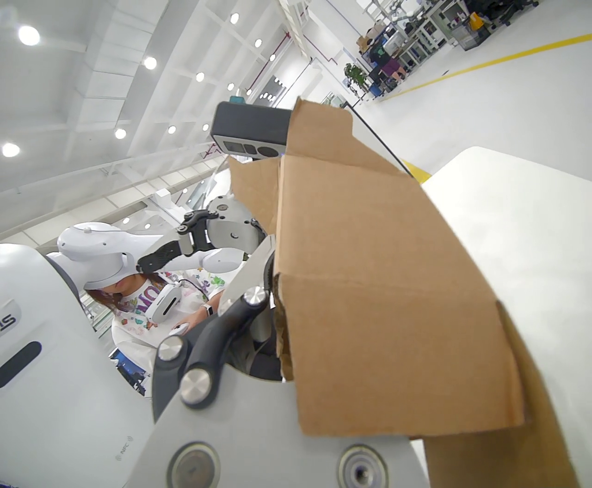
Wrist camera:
How far off is the spot at x=278, y=68 from whoever took this picture?
A. 2.8 m
B. 5.8 m
B. 5.8 m
What's the length of the vector from the spot at x=457, y=320 to the spot at x=472, y=131?
A. 2.8 m
B. 1.9 m
C. 3.9 m
B. 1.9 m
Length of the straight line joining the spot at x=158, y=198 and the spot at x=270, y=37?
A. 3.3 m
B. 2.2 m
C. 5.2 m
D. 7.9 m
C. 5.2 m
Which is closer to the camera if you compare the spot at x=158, y=198 and the spot at x=49, y=220?
A. the spot at x=158, y=198
B. the spot at x=49, y=220
B. the spot at x=49, y=220
Looking at this photo, is the spot at x=249, y=42 or the spot at x=472, y=131 farther from where the picture was taken?
A. the spot at x=472, y=131
B. the spot at x=249, y=42
B. the spot at x=249, y=42
